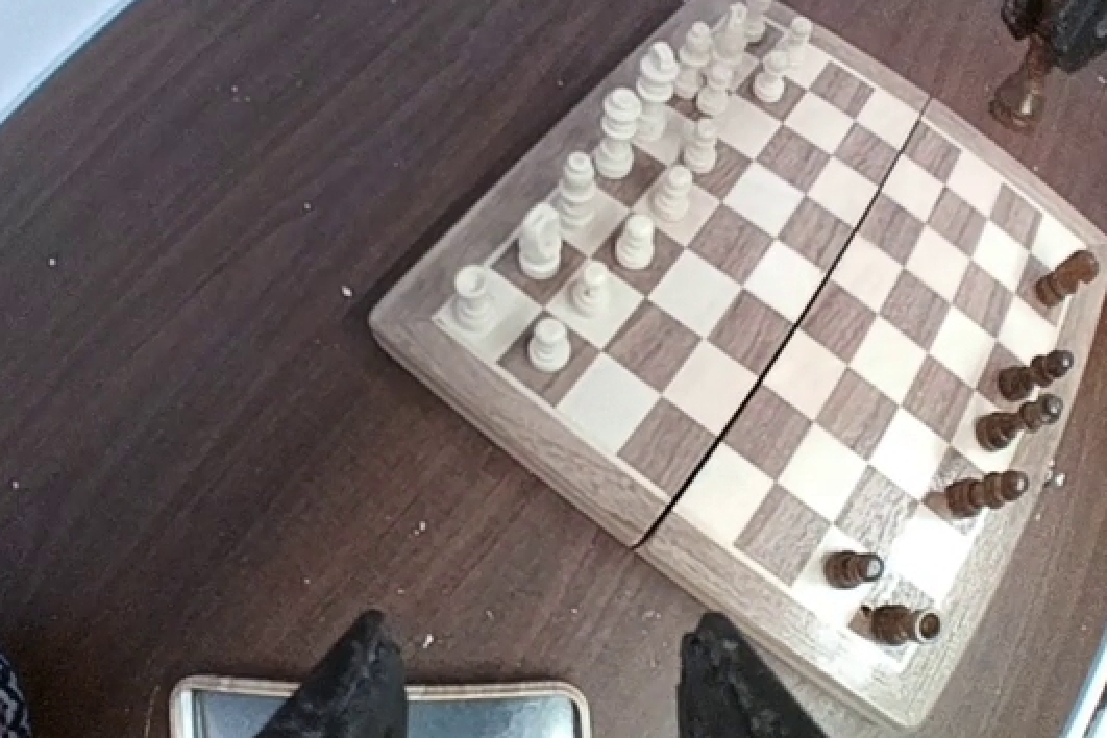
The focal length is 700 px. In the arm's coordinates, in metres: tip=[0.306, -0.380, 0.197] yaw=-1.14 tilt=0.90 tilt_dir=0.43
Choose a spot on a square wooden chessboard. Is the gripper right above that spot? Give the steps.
Square wooden chessboard: pixel (764, 407)
Where the gripper would land: (542, 627)
Offset right in the picture ≈ 0.089 m
Offset up in the picture ≈ 0.084 m
Picture right, in the arm's axes = (cos(yaw), sin(yaw)) = (cos(-1.14), sin(-1.14)) = (0.418, -0.909)
Picture up, in the arm's axes = (-sin(yaw), cos(yaw)) = (0.909, 0.418)
Move = offset right * picture right + offset up * picture up = 0.089 * (0.418, -0.909) + 0.084 * (0.909, 0.418) = (0.114, -0.046) m
Target = tip + move = (0.306, -0.380) + (0.114, -0.046) = (0.420, -0.426) m
Distance to move = sqrt(0.114^2 + (-0.046)^2) = 0.123 m
Lined up (within 0.02 m)? 0.123 >= 0.02, so no
